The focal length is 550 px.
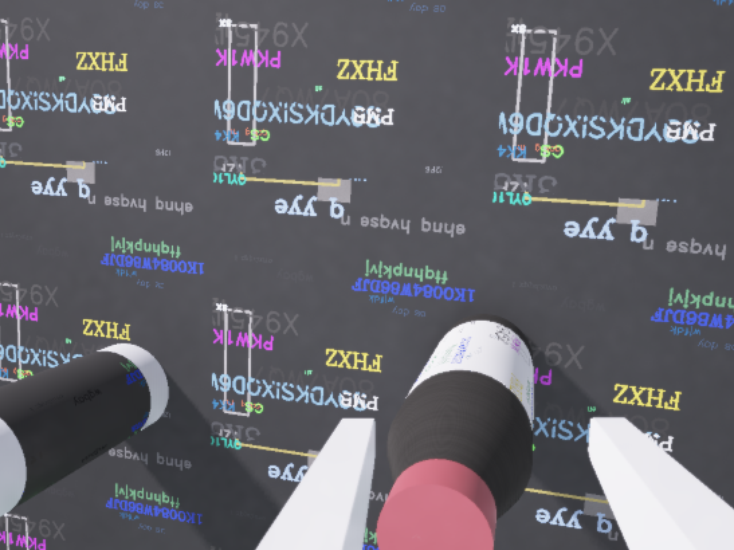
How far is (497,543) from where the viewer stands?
293 mm

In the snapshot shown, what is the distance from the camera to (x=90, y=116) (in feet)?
1.068

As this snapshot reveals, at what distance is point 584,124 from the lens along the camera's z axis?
24.7 cm

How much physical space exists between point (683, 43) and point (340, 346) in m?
0.225

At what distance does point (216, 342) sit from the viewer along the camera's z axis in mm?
324

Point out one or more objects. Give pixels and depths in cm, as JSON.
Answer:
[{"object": "bottle", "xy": [459, 452], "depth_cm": 15.4}]

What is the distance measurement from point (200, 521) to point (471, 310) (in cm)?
21.0

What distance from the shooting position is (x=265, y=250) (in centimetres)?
30.7

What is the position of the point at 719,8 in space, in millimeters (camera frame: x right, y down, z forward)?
(157, -119, 223)

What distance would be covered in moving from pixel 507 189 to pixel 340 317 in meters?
0.112

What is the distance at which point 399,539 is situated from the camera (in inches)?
5.59

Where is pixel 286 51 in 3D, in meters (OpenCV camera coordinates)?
(-0.040, -0.115, 0.286)

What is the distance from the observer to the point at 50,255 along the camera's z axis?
348 millimetres

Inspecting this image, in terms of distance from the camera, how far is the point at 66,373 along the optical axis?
29.4 centimetres
